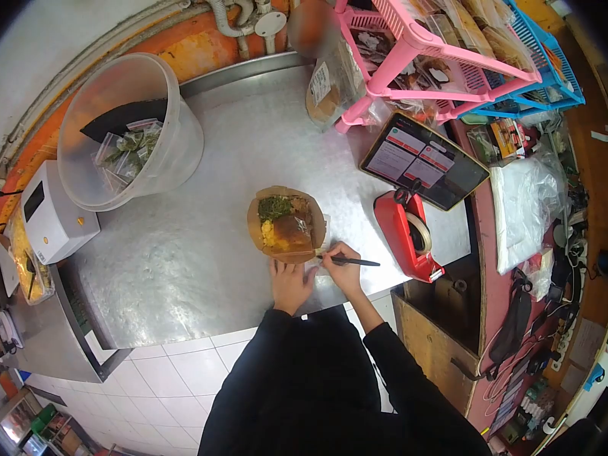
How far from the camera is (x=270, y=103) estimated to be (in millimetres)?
457

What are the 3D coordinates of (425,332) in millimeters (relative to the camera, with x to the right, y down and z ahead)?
(579, 486, 915)

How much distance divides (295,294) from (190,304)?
0.253 meters

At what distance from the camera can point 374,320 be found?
1.349 ft

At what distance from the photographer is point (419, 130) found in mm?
362

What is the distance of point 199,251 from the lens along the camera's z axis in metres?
0.472

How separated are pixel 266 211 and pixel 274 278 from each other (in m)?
0.142

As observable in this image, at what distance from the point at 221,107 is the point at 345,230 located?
0.386 m

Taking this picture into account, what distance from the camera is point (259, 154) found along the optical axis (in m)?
0.468

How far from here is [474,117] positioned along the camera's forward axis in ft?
1.488

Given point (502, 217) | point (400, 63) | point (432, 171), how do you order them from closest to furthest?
point (400, 63) < point (432, 171) < point (502, 217)

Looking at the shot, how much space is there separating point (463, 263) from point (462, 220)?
0.530m

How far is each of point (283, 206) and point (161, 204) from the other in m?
0.285

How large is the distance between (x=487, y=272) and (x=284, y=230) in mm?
580

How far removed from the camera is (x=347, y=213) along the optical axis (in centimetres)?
49.2

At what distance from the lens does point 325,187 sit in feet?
1.596

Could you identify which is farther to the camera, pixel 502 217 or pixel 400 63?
pixel 502 217

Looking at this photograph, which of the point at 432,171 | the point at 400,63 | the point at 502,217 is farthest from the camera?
the point at 502,217

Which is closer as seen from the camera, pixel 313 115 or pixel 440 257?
pixel 313 115

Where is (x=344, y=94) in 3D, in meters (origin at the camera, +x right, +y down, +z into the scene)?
(0.061, -0.198, 0.300)

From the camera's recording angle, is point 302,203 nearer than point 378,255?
Yes

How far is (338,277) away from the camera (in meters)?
0.444

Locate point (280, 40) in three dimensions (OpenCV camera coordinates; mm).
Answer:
(-49, -422, 396)
